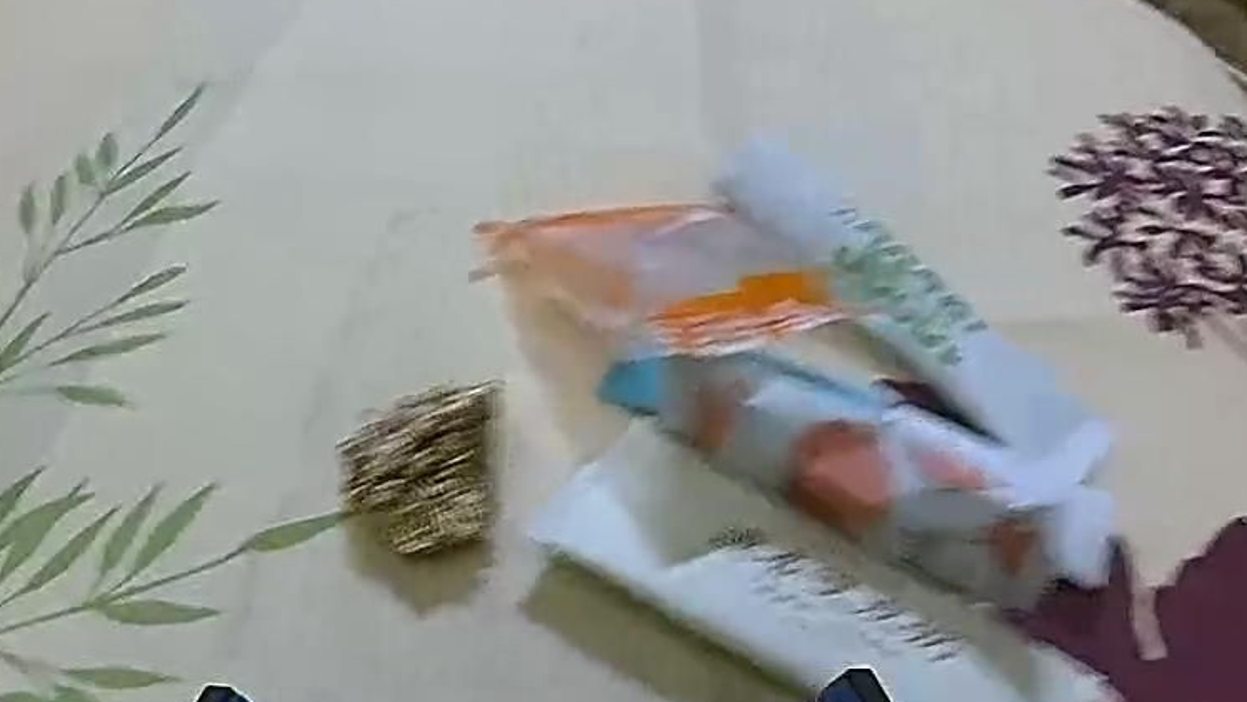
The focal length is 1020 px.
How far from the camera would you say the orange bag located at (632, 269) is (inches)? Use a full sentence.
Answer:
In camera coordinates, the orange bag located at (632, 269) has a depth of 8.0 in.
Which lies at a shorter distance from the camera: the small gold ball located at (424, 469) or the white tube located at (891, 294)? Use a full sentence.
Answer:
Of the small gold ball located at (424, 469) and the white tube located at (891, 294), nearest the camera position is the small gold ball.
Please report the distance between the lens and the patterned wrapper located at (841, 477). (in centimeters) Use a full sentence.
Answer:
Measured from the camera, the patterned wrapper located at (841, 477) is 14.8 cm away.
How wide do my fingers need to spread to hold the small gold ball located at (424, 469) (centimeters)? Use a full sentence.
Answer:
To grasp the small gold ball located at (424, 469), the gripper must open about 2.5 cm.
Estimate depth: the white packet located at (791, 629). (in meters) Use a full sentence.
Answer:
The white packet located at (791, 629) is at a depth of 0.147 m.
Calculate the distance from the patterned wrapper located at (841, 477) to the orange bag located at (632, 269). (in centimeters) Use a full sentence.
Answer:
A string stretched from the patterned wrapper located at (841, 477) to the orange bag located at (632, 269) would measure 7.3 cm.
